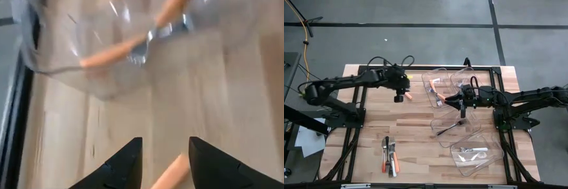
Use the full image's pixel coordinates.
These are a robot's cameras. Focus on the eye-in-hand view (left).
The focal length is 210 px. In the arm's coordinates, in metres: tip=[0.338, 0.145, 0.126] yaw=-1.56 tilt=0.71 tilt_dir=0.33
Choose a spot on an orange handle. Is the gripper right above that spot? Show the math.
Orange handle: at (163, 182)
Going straight down, the gripper lands at: (189, 163)
Error right in the picture: about -0.030 m
Error up in the picture: about -0.020 m
Picture right, in the arm's axes = (cos(yaw), sin(yaw)) = (cos(-1.56), sin(-1.56)) = (0.011, -1.000)
Picture up, in the arm's axes = (-sin(yaw), cos(yaw)) = (1.000, 0.011)
Move = error right * picture right + error up * picture up = -0.030 * (0.011, -1.000) + (-0.020) * (1.000, 0.011) = (-0.020, 0.030) m
Target = tip + move = (0.338, 0.145) + (-0.020, 0.030) = (0.318, 0.175) m
Length of the move = sqrt((-0.020)^2 + 0.030^2) = 0.036 m
Lined up (within 0.02 m)? 0.036 >= 0.02, so no
